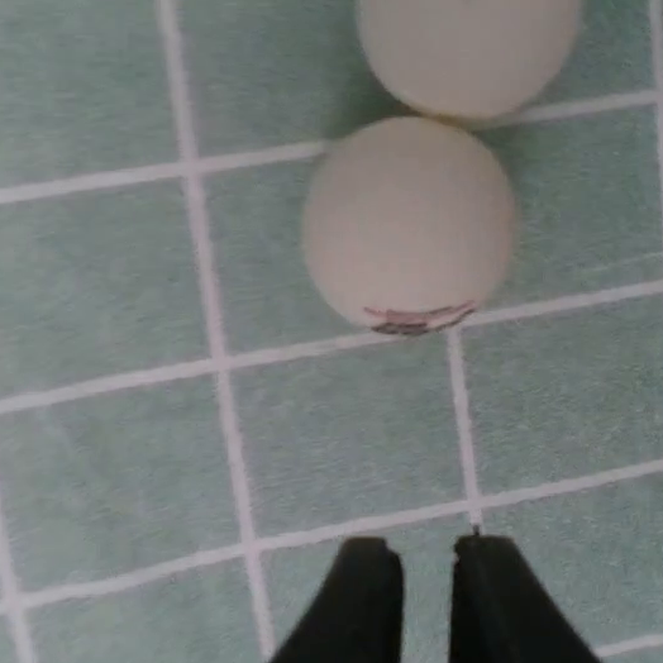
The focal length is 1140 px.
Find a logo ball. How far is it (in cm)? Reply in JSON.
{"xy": [408, 224], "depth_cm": 21.3}
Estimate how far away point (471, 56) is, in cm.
21.1
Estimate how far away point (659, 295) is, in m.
0.249
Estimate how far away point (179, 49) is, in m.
0.229
